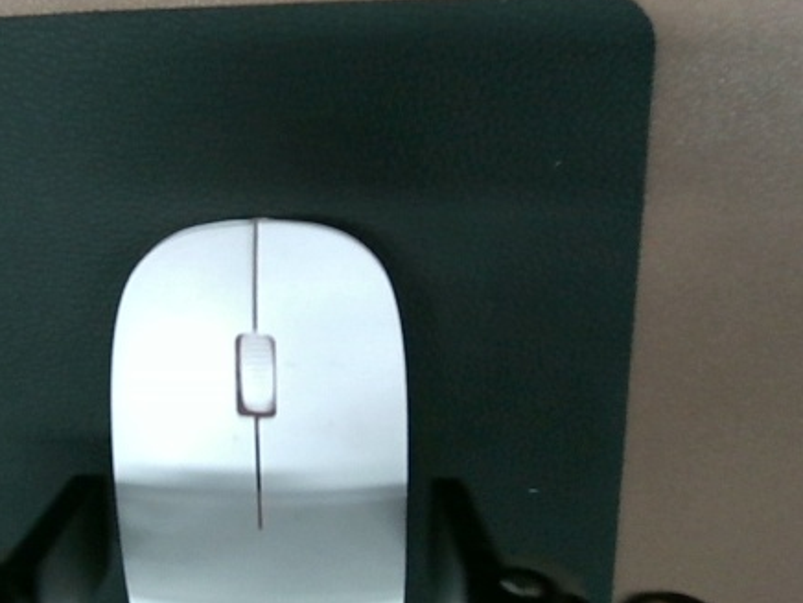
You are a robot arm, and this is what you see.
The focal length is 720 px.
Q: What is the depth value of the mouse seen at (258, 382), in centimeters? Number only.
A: 13.4
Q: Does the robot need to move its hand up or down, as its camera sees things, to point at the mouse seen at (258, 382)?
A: up
